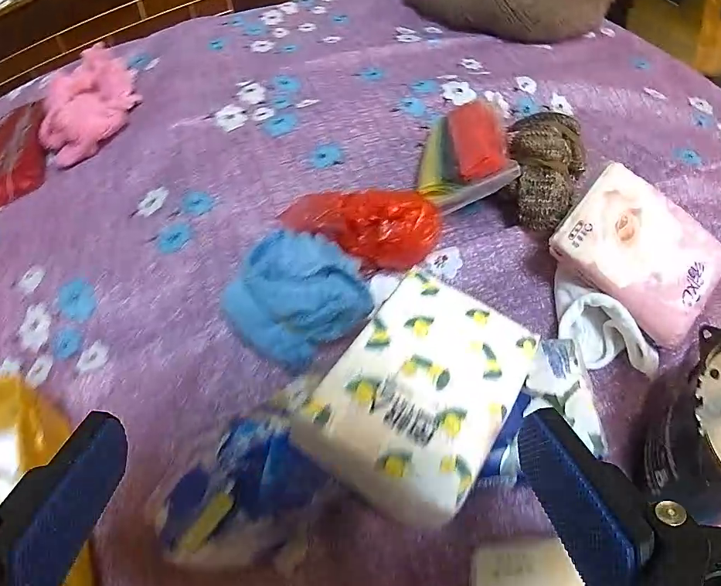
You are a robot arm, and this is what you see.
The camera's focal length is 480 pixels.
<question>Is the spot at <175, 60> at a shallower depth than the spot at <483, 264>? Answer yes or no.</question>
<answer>No</answer>
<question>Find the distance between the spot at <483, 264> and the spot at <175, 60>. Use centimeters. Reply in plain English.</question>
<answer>Around 38.1 cm.</answer>
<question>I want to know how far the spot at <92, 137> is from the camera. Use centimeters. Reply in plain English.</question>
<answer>Close to 32.6 cm.</answer>
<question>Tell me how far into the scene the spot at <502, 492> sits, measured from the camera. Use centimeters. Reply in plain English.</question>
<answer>16.4 cm, roughly.</answer>
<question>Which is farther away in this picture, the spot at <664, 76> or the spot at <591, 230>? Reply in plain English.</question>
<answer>That would be the spot at <664, 76>.</answer>
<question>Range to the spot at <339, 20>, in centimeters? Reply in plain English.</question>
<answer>I'd estimate 46.6 cm.</answer>
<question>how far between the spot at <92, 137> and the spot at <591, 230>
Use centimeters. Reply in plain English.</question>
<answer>About 35.6 cm.</answer>
